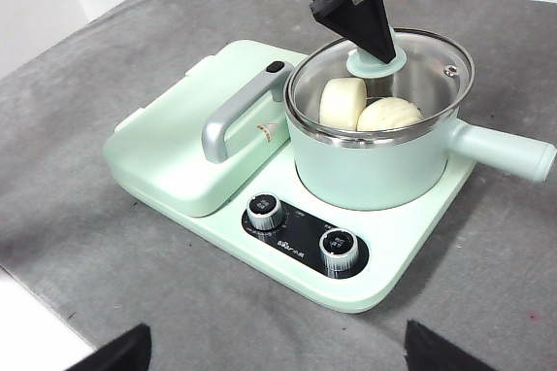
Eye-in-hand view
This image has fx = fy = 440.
Does the right half of the photo contain more or less of the straight side handle than the left half?
more
Which way should I slide the crop box to centre the straight side handle, left or right?
right
Shifting the gripper to the camera's left: is that moving closer to the smooth bun at (343,102)?
no
From the camera's view, which way should the gripper move to get away from the ribbed bun at (391,114): left or right?
left
